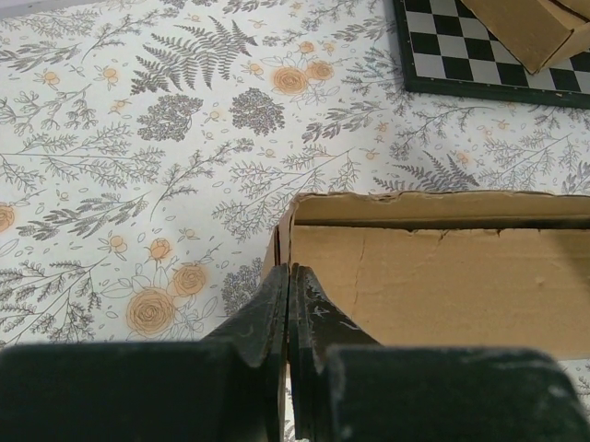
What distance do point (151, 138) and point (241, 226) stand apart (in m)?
0.131

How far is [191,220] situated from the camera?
1.212 feet

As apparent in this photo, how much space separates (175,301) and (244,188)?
0.125 meters

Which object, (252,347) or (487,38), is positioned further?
(487,38)

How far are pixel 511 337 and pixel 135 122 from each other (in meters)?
0.377

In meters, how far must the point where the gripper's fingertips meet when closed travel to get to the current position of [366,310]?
0.039

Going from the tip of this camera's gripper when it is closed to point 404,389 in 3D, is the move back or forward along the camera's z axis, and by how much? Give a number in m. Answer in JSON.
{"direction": "back", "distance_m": 0.118}

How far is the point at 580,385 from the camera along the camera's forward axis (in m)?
0.355

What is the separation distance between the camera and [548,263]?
187 mm

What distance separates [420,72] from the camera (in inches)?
17.93

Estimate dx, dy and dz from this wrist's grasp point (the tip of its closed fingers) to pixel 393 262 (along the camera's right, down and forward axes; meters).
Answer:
(0.044, -0.002, 0.028)

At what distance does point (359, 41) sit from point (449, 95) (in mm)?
128

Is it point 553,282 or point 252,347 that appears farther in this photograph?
point 553,282

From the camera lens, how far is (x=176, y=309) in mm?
336

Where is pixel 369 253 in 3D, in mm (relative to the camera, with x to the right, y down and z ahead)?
(33, 15, 176)

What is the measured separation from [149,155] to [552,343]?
357mm

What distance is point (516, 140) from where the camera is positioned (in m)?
0.462

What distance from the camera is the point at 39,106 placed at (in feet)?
1.298

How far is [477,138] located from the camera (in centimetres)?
45.4

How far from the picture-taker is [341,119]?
17.28 inches

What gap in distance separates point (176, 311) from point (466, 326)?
0.242 m

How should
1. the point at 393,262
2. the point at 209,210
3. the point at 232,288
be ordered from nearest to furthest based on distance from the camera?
the point at 393,262 → the point at 232,288 → the point at 209,210

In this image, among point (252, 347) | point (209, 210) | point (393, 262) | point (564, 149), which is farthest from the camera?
point (564, 149)

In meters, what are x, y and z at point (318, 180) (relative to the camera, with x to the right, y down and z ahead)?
(0.024, -0.041, 0.404)

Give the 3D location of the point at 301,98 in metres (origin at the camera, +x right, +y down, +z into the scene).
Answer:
(0.008, -0.137, 0.444)

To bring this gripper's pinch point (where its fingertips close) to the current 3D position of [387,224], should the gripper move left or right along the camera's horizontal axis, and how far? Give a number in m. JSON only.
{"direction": "right", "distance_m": 0.042}

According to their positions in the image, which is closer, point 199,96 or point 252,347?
point 252,347
